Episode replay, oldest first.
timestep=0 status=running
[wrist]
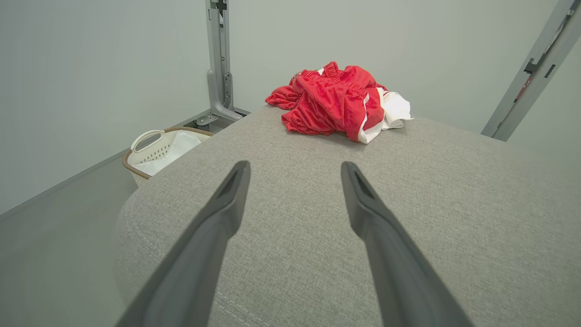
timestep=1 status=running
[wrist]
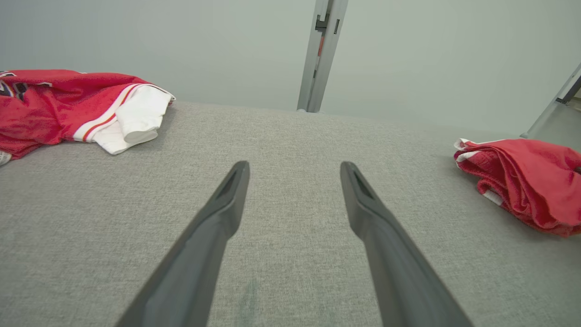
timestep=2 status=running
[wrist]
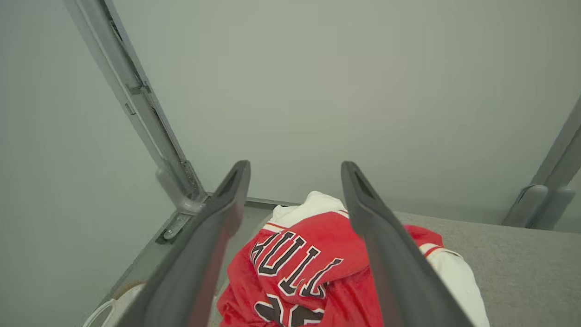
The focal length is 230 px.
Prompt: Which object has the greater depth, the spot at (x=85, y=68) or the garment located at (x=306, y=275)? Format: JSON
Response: {"answer": "spot at (x=85, y=68)"}

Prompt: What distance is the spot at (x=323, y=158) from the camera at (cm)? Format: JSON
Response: {"answer_cm": 60.4}

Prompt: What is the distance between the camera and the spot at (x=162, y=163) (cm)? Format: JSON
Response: {"answer_cm": 68.6}

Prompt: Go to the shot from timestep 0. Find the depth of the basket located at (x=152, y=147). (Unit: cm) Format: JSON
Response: {"answer_cm": 67.6}

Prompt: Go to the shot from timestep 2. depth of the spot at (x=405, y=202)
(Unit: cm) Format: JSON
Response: {"answer_cm": 60.1}

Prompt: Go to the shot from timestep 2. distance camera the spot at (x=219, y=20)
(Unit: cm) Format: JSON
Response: {"answer_cm": 46.9}

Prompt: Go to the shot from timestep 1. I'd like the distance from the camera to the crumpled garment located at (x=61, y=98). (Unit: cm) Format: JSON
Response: {"answer_cm": 24.9}

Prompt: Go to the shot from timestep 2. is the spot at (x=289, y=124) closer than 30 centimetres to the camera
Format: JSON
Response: {"answer": false}

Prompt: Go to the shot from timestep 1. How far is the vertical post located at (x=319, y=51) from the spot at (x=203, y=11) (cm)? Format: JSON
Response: {"answer_cm": 30.8}

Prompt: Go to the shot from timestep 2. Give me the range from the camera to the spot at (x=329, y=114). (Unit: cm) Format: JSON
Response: {"answer_cm": 52.8}

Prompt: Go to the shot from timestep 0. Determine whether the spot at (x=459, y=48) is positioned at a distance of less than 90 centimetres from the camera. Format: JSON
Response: {"answer": true}

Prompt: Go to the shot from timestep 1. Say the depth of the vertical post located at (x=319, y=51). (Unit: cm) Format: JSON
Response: {"answer_cm": 61.7}

